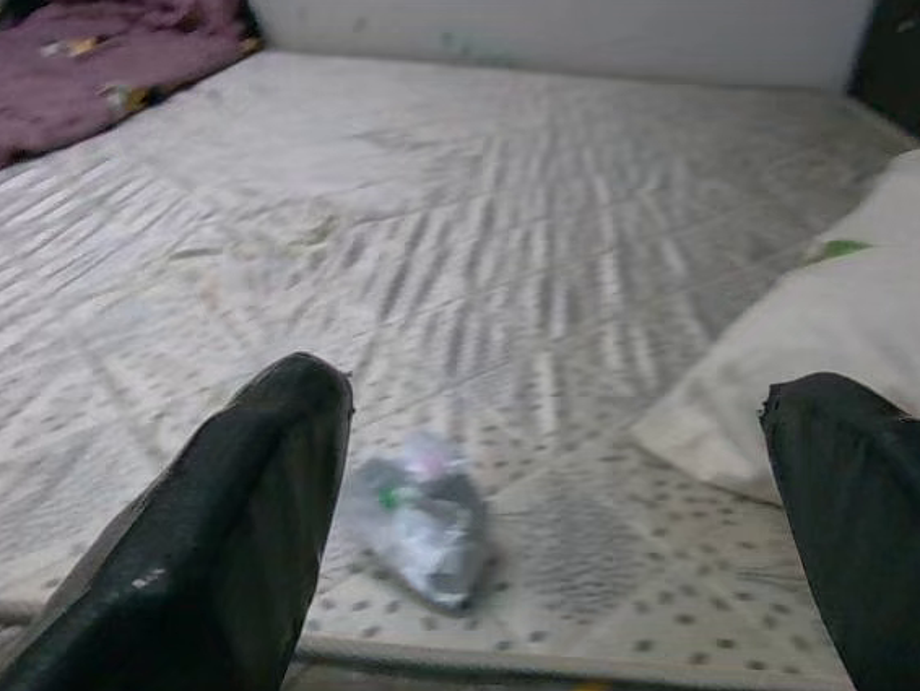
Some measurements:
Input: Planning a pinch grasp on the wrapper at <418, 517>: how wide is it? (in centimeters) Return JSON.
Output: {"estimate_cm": 8.2}
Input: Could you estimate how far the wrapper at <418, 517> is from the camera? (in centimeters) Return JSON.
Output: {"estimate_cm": 32.3}
